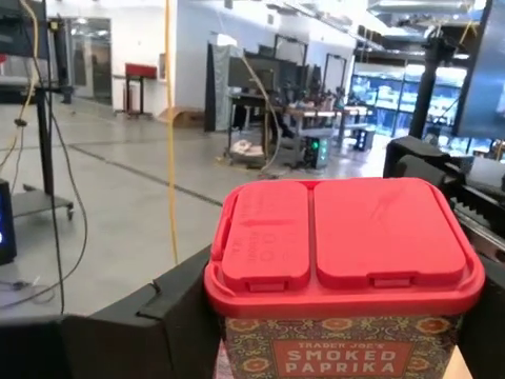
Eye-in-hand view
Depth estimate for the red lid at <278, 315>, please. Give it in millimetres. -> approximately 76 mm
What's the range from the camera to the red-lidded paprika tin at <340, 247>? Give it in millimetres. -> approximately 82 mm
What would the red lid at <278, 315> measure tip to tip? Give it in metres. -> approximately 0.063 m
